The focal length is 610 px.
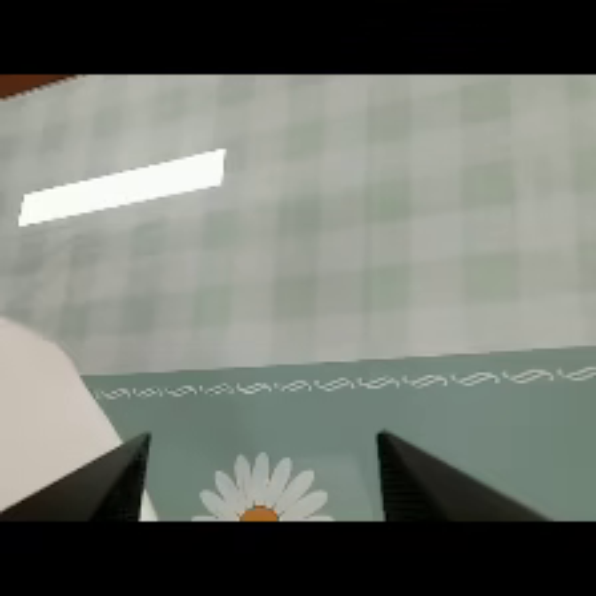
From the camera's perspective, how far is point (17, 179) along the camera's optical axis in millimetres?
731

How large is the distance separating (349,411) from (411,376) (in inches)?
2.06

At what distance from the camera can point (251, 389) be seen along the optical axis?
19.78 inches

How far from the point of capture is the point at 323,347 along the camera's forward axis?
0.487m

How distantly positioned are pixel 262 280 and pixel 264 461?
15.7cm

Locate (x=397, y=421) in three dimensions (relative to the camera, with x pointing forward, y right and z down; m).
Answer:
(0.442, 0.100, 0.065)

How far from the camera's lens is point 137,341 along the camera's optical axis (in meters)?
0.570

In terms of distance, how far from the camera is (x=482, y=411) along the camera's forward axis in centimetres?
41.9

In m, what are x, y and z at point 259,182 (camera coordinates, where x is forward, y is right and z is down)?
(0.571, 0.000, -0.141)

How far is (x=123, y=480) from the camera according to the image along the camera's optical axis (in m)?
0.165

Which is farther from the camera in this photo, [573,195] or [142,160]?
[142,160]

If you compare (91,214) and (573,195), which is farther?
(91,214)

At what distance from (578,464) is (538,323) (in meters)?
0.097

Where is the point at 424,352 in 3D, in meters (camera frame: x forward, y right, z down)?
(0.450, 0.122, 0.015)

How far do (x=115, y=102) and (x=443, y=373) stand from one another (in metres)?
0.491

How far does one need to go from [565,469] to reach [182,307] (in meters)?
0.334

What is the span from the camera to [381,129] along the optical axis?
1.748ft

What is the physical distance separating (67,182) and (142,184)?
0.360 ft

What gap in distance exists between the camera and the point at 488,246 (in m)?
0.457

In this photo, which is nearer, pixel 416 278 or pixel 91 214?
pixel 416 278

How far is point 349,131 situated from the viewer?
0.547 meters
